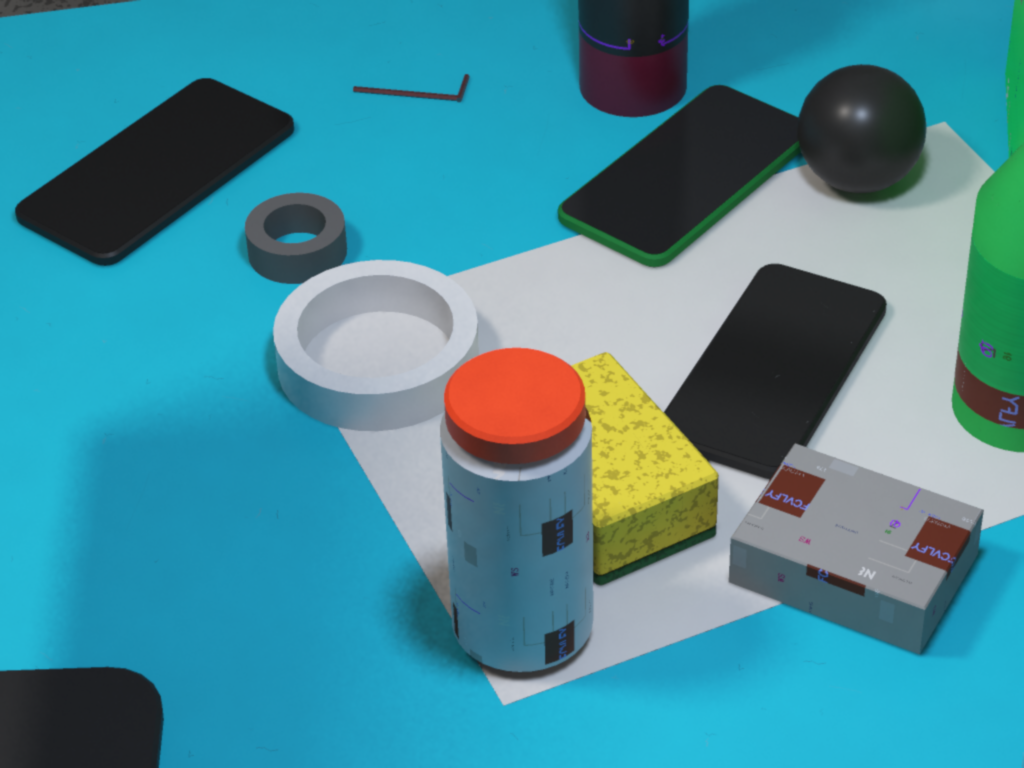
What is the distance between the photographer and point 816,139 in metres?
1.297

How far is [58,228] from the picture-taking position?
1.314 m

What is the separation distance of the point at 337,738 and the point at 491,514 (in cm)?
12.6

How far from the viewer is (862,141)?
1285mm

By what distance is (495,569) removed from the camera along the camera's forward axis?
1043 millimetres

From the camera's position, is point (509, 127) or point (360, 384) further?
point (509, 127)

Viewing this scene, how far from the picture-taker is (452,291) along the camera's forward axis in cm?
124.3

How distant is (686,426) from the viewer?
1.190m

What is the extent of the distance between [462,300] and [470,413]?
23.7cm

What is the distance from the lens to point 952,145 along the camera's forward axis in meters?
1.359

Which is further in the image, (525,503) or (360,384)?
(360,384)

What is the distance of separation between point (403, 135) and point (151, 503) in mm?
300

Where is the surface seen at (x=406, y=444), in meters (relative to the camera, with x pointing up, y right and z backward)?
(-0.029, -0.050, -1.198)

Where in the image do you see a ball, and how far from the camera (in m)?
[861,128], 1.283 m

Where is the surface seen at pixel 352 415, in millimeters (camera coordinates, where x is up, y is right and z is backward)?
(-15, -76, -1200)

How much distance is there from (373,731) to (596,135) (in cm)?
42.8

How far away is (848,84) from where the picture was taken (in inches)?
50.85
